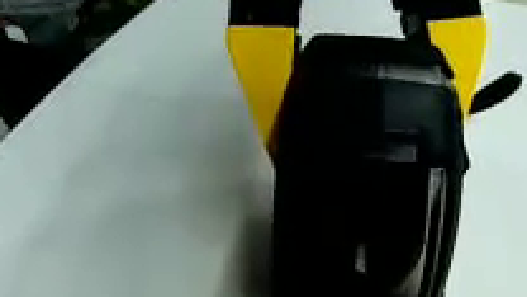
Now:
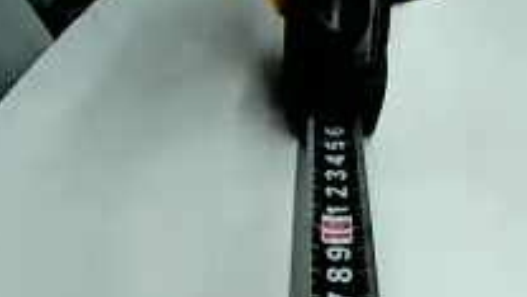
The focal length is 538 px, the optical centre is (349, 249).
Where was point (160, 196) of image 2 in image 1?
out of view
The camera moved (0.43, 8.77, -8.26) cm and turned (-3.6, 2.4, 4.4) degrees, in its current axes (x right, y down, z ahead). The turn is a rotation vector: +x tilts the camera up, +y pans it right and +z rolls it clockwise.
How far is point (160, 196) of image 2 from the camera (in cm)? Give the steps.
Same point in image 1: out of view, so can't triangulate
Depth by eye ≈ 21.1 cm
